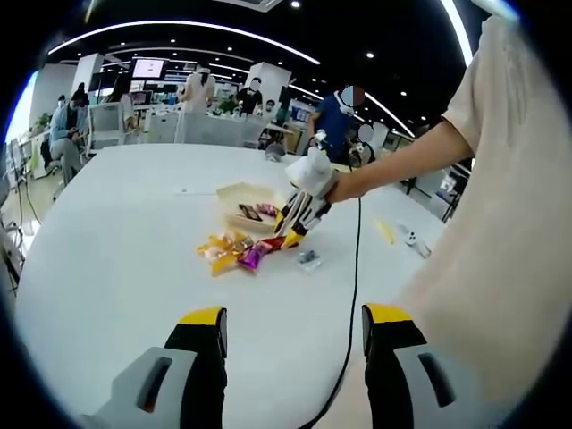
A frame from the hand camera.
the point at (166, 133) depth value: 186.1 cm
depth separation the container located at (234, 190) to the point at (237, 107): 204.6 cm
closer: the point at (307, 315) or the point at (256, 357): The point at (256, 357)
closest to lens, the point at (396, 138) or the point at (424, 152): The point at (424, 152)
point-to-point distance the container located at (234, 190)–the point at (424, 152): 49.8 cm
